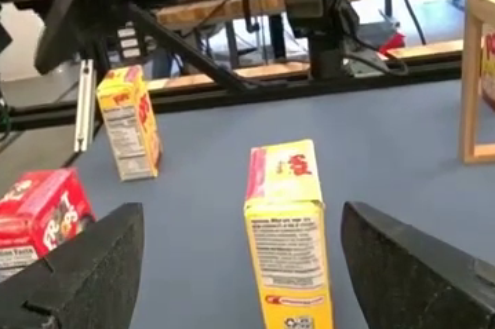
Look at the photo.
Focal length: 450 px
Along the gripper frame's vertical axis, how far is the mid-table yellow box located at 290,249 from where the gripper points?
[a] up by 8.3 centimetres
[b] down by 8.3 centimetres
[b]

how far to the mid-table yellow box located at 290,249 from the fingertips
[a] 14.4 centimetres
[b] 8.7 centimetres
[a]

